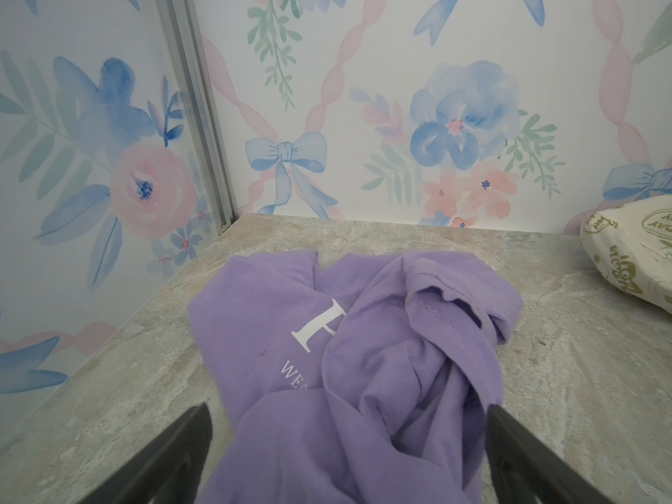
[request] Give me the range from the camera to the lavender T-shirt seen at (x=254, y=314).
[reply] approximately 25.4 centimetres
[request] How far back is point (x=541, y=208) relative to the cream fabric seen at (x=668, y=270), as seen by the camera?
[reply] approximately 18.2 centimetres
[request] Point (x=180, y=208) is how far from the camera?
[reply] approximately 44.9 centimetres
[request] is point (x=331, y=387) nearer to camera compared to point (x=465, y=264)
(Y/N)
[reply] Y
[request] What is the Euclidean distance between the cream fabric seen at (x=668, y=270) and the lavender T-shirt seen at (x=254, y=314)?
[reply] approximately 39.8 centimetres
